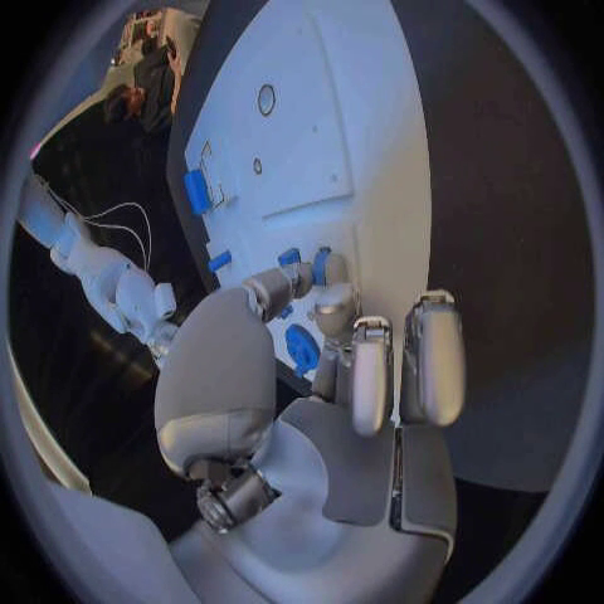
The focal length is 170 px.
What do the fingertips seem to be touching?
A small blue object
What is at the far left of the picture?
A pale robot arm
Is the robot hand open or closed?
Partly closed
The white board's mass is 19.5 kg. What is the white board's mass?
The white board's mass is 19.5 kg.
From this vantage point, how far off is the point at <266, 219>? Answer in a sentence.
I'd say 17.6 cm.
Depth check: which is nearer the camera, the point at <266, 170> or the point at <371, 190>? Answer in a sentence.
It's the point at <371, 190>.
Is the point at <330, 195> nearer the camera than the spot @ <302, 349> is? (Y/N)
Y
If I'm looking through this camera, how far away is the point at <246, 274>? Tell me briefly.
Close to 25.7 cm.
